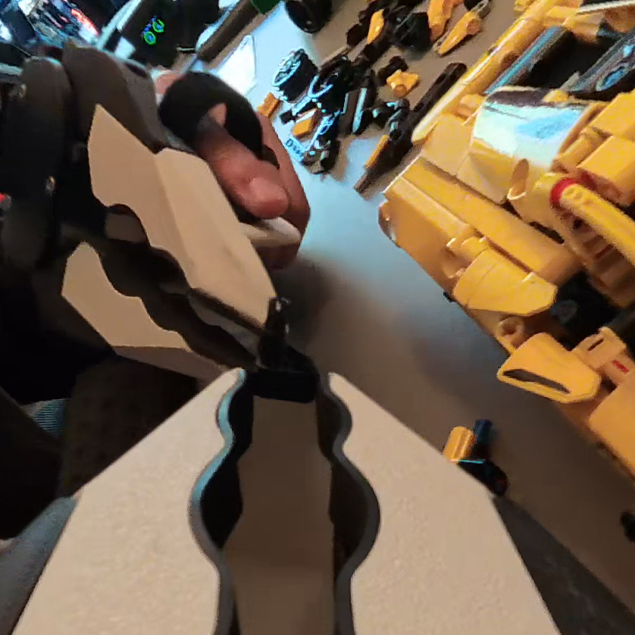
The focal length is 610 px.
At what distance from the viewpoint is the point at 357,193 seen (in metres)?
0.332

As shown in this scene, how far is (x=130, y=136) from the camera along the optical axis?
7.52 inches

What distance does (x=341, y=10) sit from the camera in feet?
1.658

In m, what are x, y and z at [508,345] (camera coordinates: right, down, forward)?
(0.045, 0.009, 0.150)

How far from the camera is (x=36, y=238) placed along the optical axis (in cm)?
22.9

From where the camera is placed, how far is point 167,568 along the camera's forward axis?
7.6cm

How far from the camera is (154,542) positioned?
0.081 metres

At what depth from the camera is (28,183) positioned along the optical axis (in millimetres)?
234

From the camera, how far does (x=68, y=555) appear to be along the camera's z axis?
7.8cm

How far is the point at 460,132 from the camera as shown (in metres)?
0.196
